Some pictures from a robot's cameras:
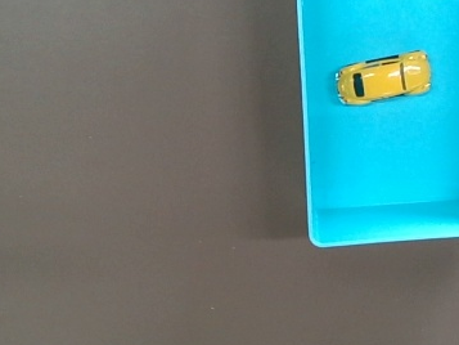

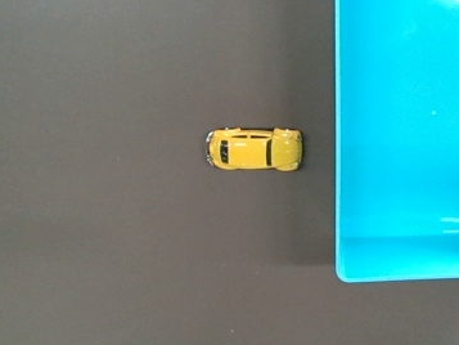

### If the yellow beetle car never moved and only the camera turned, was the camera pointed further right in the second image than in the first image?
yes

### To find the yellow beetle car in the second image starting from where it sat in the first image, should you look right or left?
left

